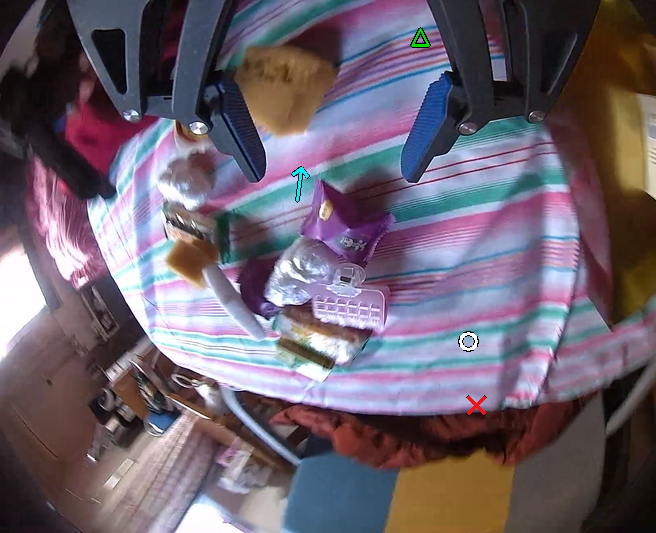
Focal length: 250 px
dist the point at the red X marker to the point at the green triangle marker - 41.7 cm.
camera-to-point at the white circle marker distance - 21.8 cm.
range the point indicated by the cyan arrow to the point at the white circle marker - 23.0 cm.
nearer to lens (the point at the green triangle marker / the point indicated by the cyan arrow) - The point at the green triangle marker.
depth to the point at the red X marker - 26.1 cm.
